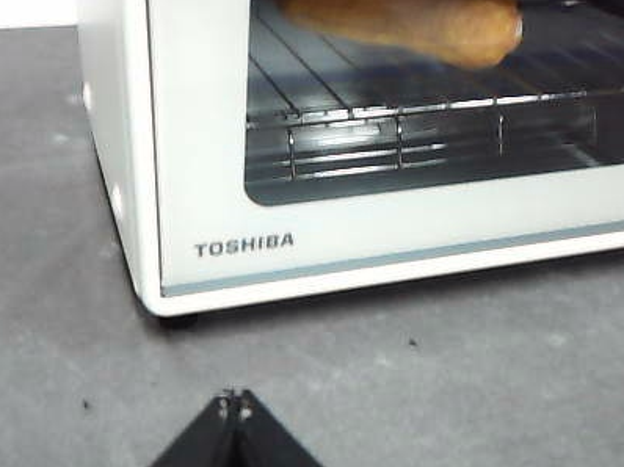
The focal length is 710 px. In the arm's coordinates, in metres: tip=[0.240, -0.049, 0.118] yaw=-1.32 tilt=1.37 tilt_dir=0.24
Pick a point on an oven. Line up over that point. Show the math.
Oven: at (380, 229)
Spot straight below the gripper: below the picture
Error right in the picture ~ 0.062 m
Error up in the picture ~ 0.172 m
Picture right, in the arm's axes = (cos(yaw), sin(yaw)) = (cos(-1.32), sin(-1.32)) = (0.248, -0.969)
Picture up, in the arm's axes = (-sin(yaw), cos(yaw)) = (0.969, 0.248)
Move = error right * picture right + error up * picture up = 0.062 * (0.248, -0.969) + 0.172 * (0.969, 0.248) = (0.182, -0.017) m
New position = tip + move = (0.240, -0.049) + (0.182, -0.017) = (0.422, -0.066) m
Length of the move = sqrt(0.182**2 + (-0.017)**2) = 0.183 m
Lined up to begin with (within 0.02 m)? 0.183 >= 0.02, so no
